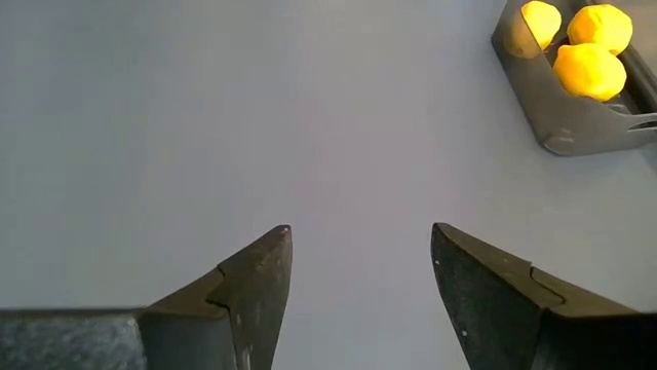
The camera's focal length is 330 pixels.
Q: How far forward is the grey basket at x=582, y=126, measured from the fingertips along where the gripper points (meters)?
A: In the gripper's forward direction, the gap from the tips to the grey basket at x=582, y=126 measures 0.203 meters.
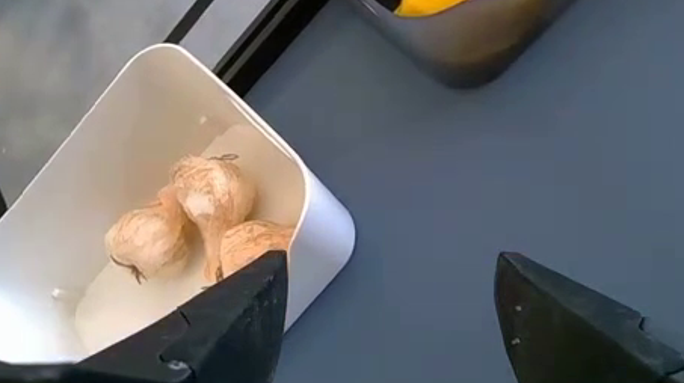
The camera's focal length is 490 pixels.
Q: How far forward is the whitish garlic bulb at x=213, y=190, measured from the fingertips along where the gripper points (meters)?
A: In the gripper's forward direction, the gap from the tips to the whitish garlic bulb at x=213, y=190 measures 0.153 meters.
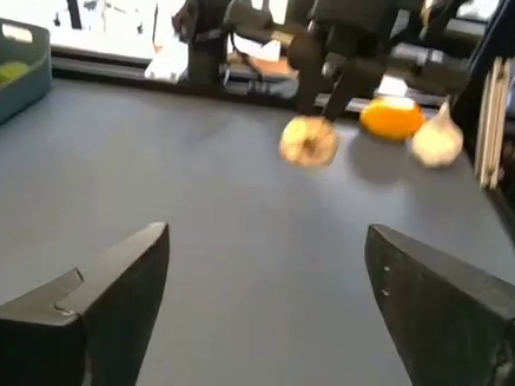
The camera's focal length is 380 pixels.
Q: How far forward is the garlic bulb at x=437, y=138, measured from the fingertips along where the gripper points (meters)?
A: In the gripper's forward direction, the gap from the tips to the garlic bulb at x=437, y=138 measures 0.339 meters.
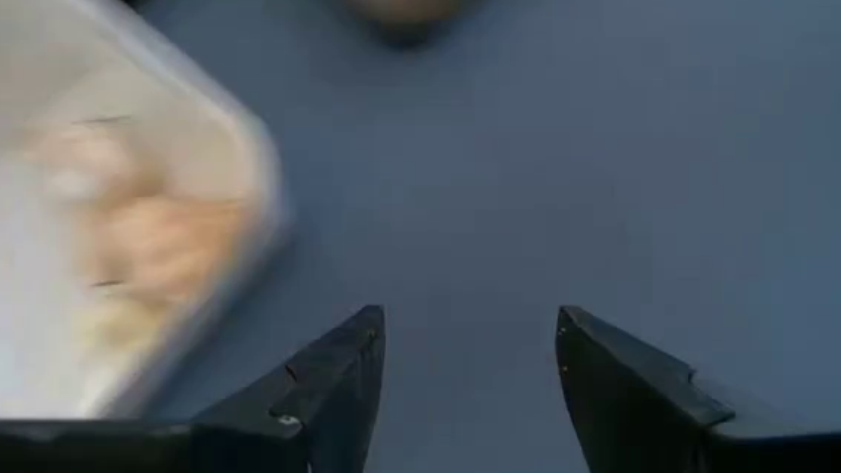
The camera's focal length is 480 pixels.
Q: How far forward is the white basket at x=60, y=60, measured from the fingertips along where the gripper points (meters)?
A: In the gripper's forward direction, the gap from the tips to the white basket at x=60, y=60 measures 0.134 meters.
